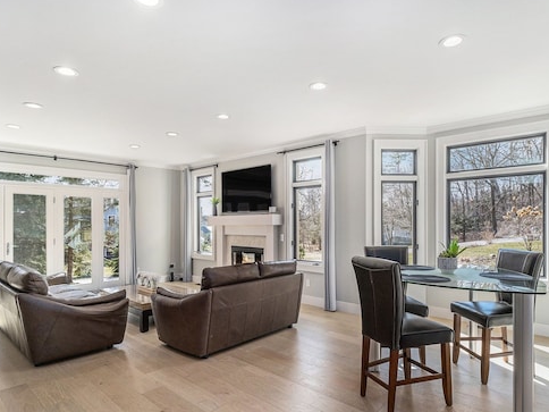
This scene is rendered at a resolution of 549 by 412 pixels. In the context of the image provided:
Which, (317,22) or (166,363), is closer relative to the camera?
(317,22)

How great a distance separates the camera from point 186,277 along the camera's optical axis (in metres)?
8.06

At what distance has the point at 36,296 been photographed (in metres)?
3.35

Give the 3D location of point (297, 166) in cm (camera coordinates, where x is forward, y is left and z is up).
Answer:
(604, -42, 69)

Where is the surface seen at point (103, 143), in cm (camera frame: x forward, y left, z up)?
(600, 287, 105)

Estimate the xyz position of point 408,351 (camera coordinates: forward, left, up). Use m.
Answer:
(2.71, -1.10, -1.19)

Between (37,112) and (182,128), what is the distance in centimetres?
170

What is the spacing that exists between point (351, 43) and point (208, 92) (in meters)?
1.65

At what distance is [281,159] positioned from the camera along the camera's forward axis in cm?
620

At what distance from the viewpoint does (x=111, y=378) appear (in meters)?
3.05

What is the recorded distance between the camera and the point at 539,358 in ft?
10.8

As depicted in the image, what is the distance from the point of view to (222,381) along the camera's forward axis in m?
2.94

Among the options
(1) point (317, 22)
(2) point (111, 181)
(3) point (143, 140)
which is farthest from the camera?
(2) point (111, 181)

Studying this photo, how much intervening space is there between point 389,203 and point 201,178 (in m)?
4.66

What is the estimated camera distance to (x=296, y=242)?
19.6 feet

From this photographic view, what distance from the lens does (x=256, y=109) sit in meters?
4.19

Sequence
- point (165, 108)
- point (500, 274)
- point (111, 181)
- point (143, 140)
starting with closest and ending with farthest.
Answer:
point (500, 274)
point (165, 108)
point (143, 140)
point (111, 181)

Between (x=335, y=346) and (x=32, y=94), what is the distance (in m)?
4.19

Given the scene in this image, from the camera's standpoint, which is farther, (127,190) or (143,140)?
(127,190)

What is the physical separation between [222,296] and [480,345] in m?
2.86

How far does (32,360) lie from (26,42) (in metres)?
2.79

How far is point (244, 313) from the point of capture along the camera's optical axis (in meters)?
3.73

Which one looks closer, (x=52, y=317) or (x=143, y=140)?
(x=52, y=317)
